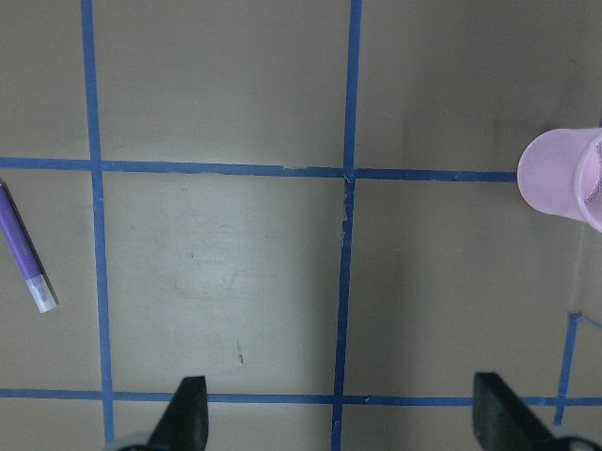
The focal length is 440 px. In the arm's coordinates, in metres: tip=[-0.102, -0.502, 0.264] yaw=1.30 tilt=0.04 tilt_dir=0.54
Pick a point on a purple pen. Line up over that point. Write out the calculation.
Purple pen: at (23, 248)
Where the gripper would land: (309, 246)
Error right in the picture: about -0.276 m
Error up in the picture: about 0.006 m
Picture right, in the arm's axes = (cos(yaw), sin(yaw)) = (cos(1.30), sin(1.30)) = (0.267, 0.964)
Picture up, in the arm's axes = (-sin(yaw), cos(yaw)) = (-0.964, 0.267)
Move = error right * picture right + error up * picture up = -0.276 * (0.267, 0.964) + 0.006 * (-0.964, 0.267) = (-0.079, -0.264) m
New position = tip + move = (-0.102, -0.502) + (-0.079, -0.264) = (-0.181, -0.766) m
Length of the move = sqrt((-0.079)^2 + (-0.264)^2) = 0.276 m
Lined up to begin with (within 0.02 m)? 0.276 >= 0.02, so no
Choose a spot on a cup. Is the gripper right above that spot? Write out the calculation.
Cup: at (561, 178)
Where the gripper would land: (309, 246)
Error right in the picture: about 0.200 m
Error up in the picture: about 0.065 m
Picture right, in the arm's axes = (cos(yaw), sin(yaw)) = (cos(1.30), sin(1.30)) = (0.267, 0.964)
Picture up, in the arm's axes = (-sin(yaw), cos(yaw)) = (-0.964, 0.267)
Move = error right * picture right + error up * picture up = 0.200 * (0.267, 0.964) + 0.065 * (-0.964, 0.267) = (-0.009, 0.210) m
New position = tip + move = (-0.102, -0.502) + (-0.009, 0.210) = (-0.111, -0.292) m
Length of the move = sqrt((-0.009)^2 + 0.210^2) = 0.210 m
Lined up (within 0.02 m)? 0.210 >= 0.02, so no
